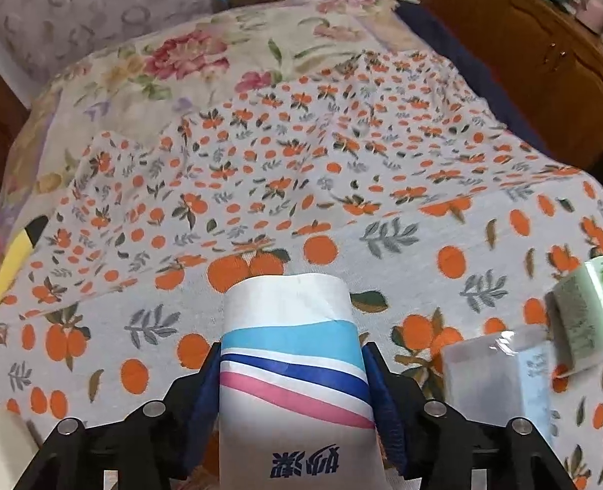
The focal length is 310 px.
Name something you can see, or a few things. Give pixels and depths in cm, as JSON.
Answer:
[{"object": "white striped paper cup", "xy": [296, 413], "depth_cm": 8.0}]

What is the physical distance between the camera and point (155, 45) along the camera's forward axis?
78.6cm

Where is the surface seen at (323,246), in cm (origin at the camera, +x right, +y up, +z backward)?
(1.3, -0.1, -18.1)

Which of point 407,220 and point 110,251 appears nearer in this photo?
point 407,220

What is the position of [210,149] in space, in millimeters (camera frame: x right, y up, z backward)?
(-176, 190, -566)

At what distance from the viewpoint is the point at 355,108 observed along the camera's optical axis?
0.57 meters

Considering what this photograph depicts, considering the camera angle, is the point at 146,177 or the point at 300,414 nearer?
the point at 300,414

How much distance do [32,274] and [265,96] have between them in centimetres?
57.0

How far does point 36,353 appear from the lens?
0.507 ft

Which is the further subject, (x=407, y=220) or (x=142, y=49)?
(x=142, y=49)

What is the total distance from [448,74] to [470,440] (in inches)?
33.35

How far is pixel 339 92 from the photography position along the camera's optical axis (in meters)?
0.62

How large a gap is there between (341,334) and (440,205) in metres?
0.13

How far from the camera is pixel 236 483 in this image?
0.07 m

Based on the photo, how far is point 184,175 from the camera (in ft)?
1.65

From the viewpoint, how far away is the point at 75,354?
156mm

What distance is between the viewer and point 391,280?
0.17m

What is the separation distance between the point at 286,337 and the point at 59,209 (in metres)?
0.56
